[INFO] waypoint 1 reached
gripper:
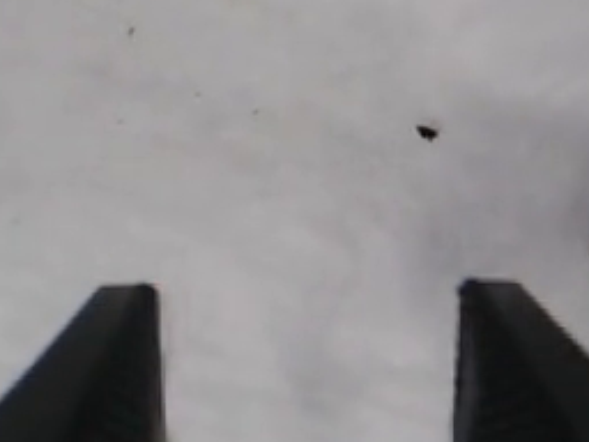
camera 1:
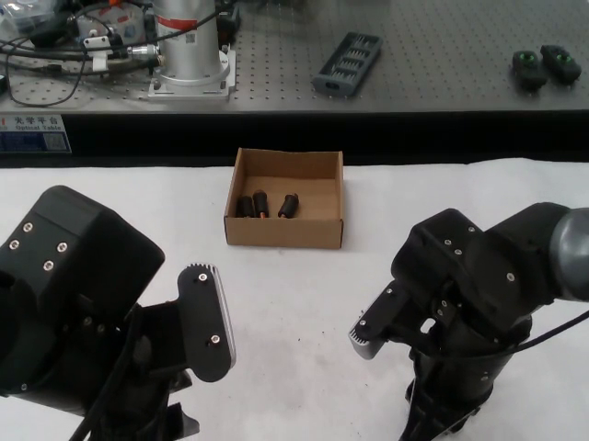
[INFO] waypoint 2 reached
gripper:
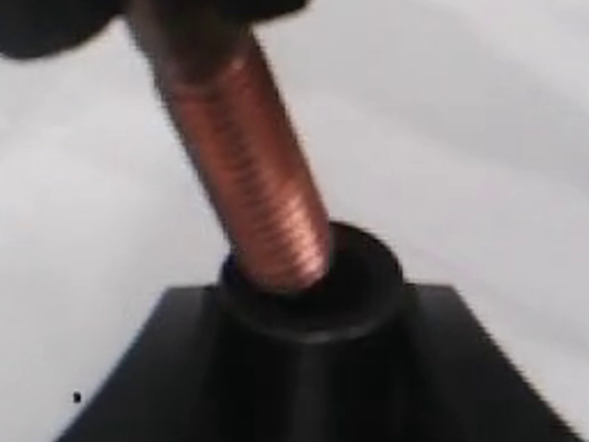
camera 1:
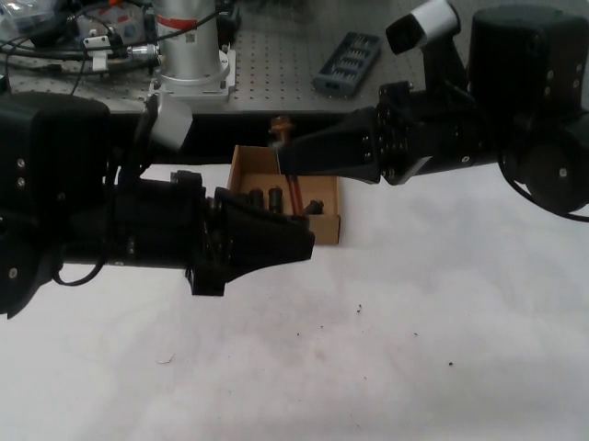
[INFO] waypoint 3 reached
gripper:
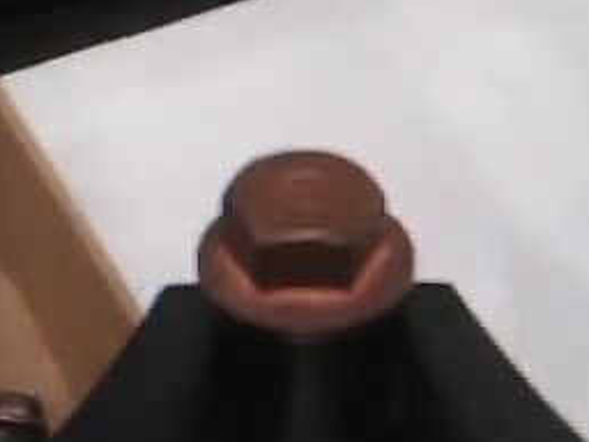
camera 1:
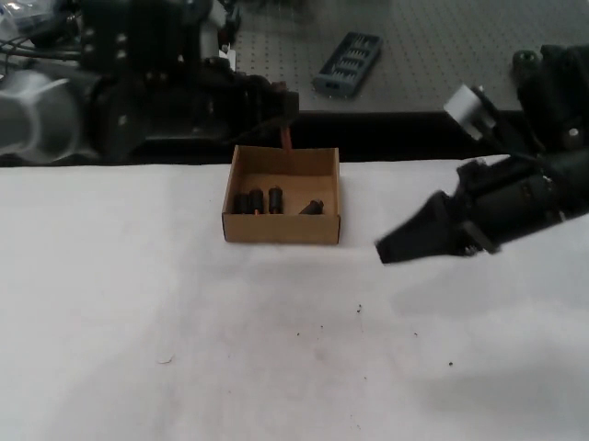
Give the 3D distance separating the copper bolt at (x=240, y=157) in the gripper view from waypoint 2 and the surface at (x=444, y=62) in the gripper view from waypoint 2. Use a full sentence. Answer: The 3D distance between the copper bolt at (x=240, y=157) in the gripper view from waypoint 2 and the surface at (x=444, y=62) in the gripper view from waypoint 2 comes to 59.5 cm.
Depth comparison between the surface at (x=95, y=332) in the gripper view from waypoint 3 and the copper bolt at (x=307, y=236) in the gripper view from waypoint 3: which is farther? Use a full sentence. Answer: From the camera's viewpoint, the farther of the surface at (x=95, y=332) in the gripper view from waypoint 3 and the copper bolt at (x=307, y=236) in the gripper view from waypoint 3 is the surface at (x=95, y=332) in the gripper view from waypoint 3.
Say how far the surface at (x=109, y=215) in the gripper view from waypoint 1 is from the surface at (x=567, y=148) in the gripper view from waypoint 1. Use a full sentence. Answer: The Euclidean distance from the surface at (x=109, y=215) in the gripper view from waypoint 1 to the surface at (x=567, y=148) in the gripper view from waypoint 1 measures 9.1 cm.
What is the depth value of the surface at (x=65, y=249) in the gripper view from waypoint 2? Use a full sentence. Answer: Looking through the camera, the surface at (x=65, y=249) in the gripper view from waypoint 2 is about 45.0 cm away.
